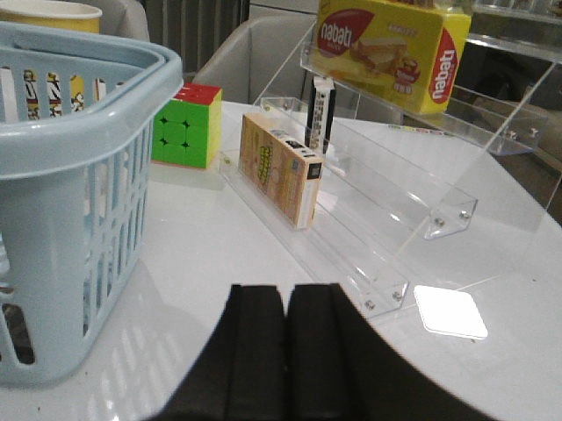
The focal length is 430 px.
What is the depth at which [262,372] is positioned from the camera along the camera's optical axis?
0.264 ft

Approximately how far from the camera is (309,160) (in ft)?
1.460

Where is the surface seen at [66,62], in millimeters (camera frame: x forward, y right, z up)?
(353, -172, 112)

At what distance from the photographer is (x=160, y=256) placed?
0.417 m

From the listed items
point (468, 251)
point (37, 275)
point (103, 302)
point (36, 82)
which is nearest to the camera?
point (37, 275)

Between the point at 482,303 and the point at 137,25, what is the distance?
3.000 ft

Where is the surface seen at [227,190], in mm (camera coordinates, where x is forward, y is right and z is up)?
(552, -64, 12)

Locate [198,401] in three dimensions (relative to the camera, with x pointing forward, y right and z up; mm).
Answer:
(72, -13, -33)

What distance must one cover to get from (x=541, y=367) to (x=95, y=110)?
14.79 inches

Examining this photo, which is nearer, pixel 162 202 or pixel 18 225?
pixel 18 225

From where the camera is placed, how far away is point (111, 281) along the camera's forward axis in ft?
1.056

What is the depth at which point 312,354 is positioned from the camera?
0.283 ft

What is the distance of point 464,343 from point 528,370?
0.050m

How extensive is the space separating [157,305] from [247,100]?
765mm

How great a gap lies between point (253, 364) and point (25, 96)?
37.1 cm

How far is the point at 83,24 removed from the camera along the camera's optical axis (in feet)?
1.665

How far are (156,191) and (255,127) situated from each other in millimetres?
143

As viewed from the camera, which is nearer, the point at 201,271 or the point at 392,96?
the point at 201,271

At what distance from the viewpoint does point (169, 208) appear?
0.498 meters

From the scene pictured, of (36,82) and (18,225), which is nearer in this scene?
(18,225)

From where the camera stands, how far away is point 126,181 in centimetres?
30.2

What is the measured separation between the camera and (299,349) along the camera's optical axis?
8.8cm

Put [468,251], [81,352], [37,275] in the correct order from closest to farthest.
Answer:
1. [37,275]
2. [81,352]
3. [468,251]
